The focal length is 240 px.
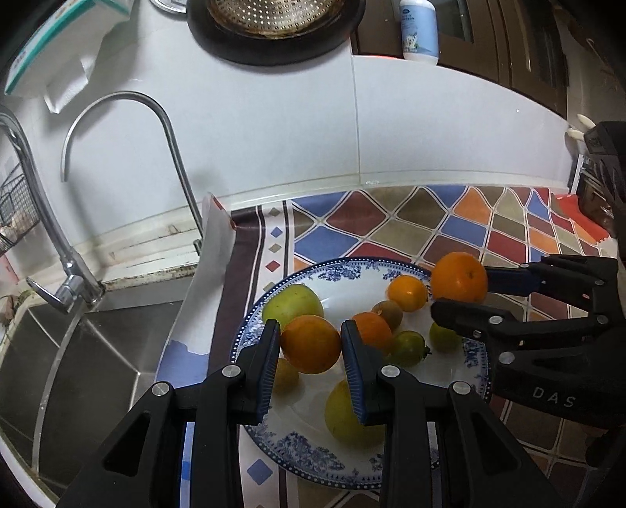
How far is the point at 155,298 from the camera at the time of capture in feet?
0.973

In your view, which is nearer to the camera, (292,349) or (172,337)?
(292,349)

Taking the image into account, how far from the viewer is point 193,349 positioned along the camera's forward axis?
0.213 meters

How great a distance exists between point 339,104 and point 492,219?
0.319 meters

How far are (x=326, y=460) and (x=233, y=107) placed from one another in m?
0.383

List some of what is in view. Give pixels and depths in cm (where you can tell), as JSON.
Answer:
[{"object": "small orange fruit", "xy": [407, 292], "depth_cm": 19.8}, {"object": "big green fruit", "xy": [291, 305], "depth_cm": 17.7}, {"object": "sink", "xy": [78, 351]}, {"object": "brownish small fruit", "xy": [387, 312], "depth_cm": 18.8}, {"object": "bottle", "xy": [418, 31]}, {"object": "large yellow-green fruit", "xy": [348, 414]}]

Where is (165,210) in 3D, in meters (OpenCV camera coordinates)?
(-0.237, -0.090, 0.336)

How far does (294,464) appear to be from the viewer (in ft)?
0.371

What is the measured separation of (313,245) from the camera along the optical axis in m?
0.316

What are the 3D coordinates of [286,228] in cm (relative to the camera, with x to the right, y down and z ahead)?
(-3.5, -5.6, 35.1)

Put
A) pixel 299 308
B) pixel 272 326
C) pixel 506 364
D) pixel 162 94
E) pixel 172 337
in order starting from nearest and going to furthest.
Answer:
pixel 506 364
pixel 272 326
pixel 299 308
pixel 172 337
pixel 162 94

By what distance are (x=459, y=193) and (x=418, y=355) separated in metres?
0.316

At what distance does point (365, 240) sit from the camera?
0.311 metres

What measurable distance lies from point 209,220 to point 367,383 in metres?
0.249

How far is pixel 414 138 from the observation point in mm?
313

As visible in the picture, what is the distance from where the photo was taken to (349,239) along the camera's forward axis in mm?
318

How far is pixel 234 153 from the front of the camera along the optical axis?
302 millimetres

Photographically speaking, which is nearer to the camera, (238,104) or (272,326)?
(272,326)
